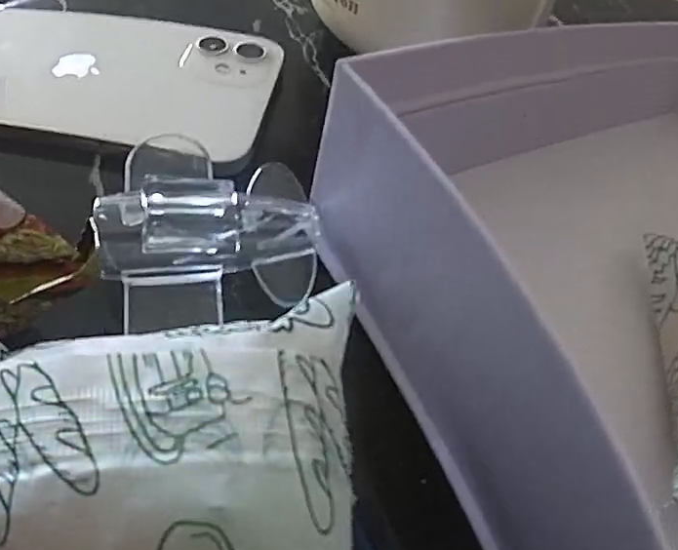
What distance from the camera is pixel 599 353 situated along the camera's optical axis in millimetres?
173

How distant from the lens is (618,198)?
21.5 centimetres

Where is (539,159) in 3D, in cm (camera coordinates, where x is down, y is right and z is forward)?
(-4.3, 7.7, 21.4)

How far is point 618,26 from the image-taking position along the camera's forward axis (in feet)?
0.600

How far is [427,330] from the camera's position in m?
0.139

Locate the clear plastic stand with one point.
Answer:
(188, 229)

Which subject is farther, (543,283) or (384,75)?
(543,283)

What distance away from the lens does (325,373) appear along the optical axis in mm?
104

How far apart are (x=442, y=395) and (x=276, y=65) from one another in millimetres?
132

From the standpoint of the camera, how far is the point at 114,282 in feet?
0.515

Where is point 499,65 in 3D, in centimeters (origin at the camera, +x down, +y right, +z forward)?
(-6.1, 5.0, 16.6)

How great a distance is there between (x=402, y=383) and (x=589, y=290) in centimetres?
7.7

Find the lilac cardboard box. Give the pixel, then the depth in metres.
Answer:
[423, 216], 0.126 metres

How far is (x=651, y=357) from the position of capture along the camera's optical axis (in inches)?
6.94

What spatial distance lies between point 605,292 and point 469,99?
0.075 meters

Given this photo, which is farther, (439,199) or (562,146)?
(562,146)

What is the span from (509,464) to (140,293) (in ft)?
0.339

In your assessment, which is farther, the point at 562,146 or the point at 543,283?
the point at 562,146

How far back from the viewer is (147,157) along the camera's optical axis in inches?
6.92
